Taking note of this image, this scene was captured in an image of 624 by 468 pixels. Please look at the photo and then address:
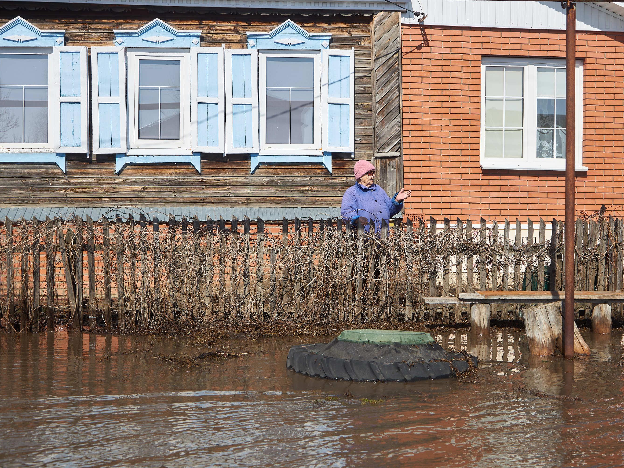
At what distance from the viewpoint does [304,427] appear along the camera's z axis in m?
3.73

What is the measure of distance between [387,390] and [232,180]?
607 centimetres

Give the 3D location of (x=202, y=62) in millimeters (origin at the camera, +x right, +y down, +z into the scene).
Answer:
(-1730, -2703, 9948)

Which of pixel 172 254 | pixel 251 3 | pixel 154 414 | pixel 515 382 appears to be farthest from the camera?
pixel 251 3

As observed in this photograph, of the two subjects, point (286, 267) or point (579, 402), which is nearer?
point (579, 402)

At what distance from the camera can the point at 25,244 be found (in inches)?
261

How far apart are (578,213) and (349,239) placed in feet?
17.9

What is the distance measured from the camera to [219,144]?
997 centimetres

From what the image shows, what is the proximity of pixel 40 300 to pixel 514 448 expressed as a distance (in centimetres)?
520

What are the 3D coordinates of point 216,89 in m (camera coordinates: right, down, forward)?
(-1.52, -2.29, 10.02)

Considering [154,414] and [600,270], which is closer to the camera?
[154,414]

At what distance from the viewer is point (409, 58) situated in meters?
10.2

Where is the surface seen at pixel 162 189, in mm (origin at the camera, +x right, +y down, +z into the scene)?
(-2350, -699, 9918)

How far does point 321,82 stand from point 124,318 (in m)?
5.25

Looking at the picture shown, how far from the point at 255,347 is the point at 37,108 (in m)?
6.21

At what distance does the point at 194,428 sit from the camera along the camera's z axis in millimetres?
3675

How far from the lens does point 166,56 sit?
32.8 ft

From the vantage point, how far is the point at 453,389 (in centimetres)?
461

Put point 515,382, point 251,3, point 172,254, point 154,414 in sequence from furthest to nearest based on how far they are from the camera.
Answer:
point 251,3, point 172,254, point 515,382, point 154,414

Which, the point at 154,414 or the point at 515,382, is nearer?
the point at 154,414

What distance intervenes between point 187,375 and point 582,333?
4572 mm

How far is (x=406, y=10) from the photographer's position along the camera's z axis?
10.1 metres

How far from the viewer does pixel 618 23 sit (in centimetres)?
1057
